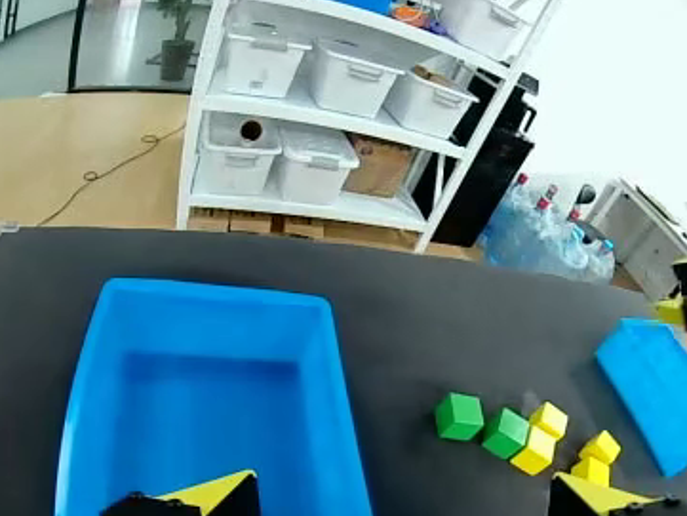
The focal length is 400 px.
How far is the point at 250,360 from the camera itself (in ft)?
1.034

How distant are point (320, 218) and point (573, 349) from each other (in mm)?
1407

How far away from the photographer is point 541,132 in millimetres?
2145

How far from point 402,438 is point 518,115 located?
5.966ft

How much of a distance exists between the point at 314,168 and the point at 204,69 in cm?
57.8

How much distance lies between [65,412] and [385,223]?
1585 mm

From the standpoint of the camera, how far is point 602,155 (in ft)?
7.462

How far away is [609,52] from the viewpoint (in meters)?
1.871

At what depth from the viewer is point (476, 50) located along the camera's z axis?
1.338 m

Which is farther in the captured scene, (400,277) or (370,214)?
(370,214)

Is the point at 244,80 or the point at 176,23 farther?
the point at 176,23

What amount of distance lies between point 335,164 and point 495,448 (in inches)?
53.09

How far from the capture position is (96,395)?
20.9 cm

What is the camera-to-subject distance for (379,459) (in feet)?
0.917

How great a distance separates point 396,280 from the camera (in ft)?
1.528

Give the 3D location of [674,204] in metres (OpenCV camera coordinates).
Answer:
(2.646, -0.589, 2.453)

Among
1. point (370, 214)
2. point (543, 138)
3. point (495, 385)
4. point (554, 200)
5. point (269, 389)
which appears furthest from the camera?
point (554, 200)

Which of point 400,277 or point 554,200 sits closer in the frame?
point 400,277

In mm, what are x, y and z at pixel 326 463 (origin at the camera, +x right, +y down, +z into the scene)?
(-14, 129, 231)

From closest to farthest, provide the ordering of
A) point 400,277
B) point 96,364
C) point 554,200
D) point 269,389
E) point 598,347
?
point 96,364 → point 269,389 → point 400,277 → point 598,347 → point 554,200

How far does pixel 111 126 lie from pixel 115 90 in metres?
0.715

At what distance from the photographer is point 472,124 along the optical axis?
1625 mm

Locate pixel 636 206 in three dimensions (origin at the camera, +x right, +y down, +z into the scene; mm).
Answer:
(2213, -508, 2490)
